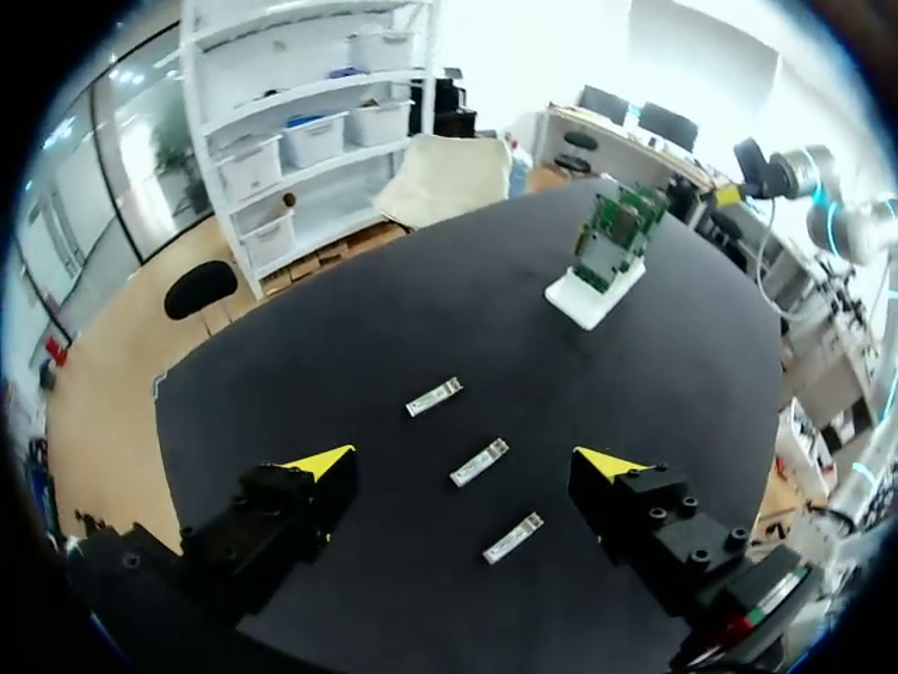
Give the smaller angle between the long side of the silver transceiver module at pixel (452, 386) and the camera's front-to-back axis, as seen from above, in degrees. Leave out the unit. 52
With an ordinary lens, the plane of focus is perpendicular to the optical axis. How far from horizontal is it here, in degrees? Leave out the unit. 37
